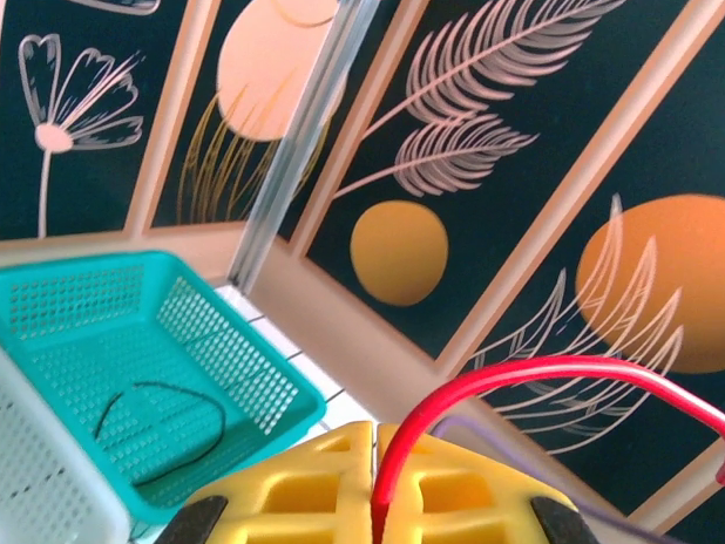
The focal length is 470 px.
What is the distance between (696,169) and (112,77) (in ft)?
2.28

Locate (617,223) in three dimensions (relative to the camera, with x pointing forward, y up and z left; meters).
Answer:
(0.610, 0.064, -0.337)

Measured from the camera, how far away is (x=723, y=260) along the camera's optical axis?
55.9 centimetres

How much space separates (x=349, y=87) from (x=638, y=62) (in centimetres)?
41.9

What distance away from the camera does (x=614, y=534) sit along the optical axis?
0.67m

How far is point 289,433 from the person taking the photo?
509 mm

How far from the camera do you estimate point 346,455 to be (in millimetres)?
76

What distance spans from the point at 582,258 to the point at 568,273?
0.03 metres

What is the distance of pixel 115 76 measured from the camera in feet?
1.71

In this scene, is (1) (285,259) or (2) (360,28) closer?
(2) (360,28)

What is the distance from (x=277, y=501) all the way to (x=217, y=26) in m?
0.64

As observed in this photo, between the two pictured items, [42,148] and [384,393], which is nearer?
[42,148]

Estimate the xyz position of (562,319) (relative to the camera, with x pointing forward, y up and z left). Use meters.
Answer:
(0.663, -0.068, -0.287)

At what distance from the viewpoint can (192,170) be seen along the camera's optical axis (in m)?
0.70

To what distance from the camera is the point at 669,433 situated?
61.5cm

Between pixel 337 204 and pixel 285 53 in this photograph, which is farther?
pixel 337 204

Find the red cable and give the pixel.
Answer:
[553, 372]

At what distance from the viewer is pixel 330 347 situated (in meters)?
0.87
